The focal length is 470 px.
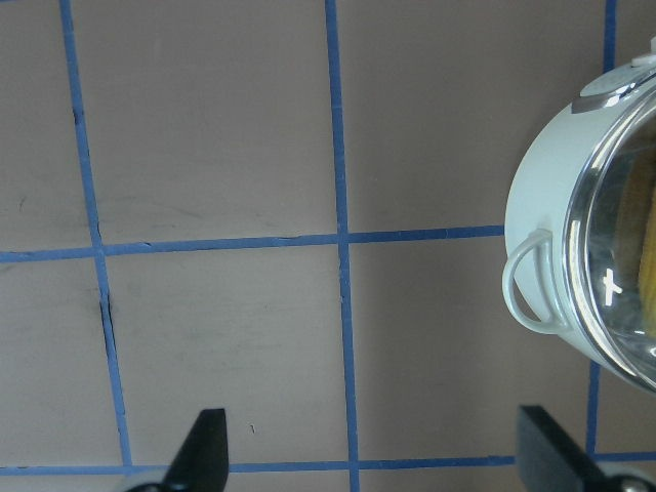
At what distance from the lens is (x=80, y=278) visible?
469 millimetres

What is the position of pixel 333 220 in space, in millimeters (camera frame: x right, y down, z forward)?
(1, -23, 448)

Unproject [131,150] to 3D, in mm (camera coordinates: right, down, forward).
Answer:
(-189, -89, 445)

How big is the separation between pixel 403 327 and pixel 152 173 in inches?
11.11

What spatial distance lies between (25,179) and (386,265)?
1.172 ft

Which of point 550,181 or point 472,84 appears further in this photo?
point 472,84

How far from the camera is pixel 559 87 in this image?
420 millimetres

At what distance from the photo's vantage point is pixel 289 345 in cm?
47.2

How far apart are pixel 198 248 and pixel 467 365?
0.287 meters

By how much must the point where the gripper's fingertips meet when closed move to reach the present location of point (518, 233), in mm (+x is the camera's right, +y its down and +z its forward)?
(143, -68, 234)

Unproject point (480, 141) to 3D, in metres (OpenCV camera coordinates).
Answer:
(0.134, -0.094, 0.431)

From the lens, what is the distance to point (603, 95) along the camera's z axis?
1.098 feet

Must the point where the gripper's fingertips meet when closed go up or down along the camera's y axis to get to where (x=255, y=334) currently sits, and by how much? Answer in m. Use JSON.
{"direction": "down", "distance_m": 0.031}

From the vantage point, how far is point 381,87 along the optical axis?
42.6 cm

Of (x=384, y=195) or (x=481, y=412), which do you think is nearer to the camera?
(x=384, y=195)

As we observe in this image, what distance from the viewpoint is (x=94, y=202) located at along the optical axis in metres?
0.455

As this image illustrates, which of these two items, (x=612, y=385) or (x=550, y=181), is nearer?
(x=550, y=181)

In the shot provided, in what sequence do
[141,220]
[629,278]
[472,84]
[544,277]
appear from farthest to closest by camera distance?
[141,220] → [472,84] → [629,278] → [544,277]

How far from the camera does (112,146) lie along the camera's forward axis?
44.5 centimetres

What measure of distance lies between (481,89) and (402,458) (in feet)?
1.212

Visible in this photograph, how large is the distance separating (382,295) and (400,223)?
0.072 metres

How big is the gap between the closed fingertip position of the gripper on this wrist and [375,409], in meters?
0.338

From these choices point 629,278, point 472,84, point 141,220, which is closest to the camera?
point 629,278

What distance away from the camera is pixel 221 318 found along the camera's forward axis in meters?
0.470

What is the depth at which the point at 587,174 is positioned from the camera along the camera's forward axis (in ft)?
1.021

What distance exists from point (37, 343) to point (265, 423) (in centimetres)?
24.8

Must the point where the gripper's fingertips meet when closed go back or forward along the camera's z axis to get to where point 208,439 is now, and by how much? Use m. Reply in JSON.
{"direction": "back", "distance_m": 0.034}
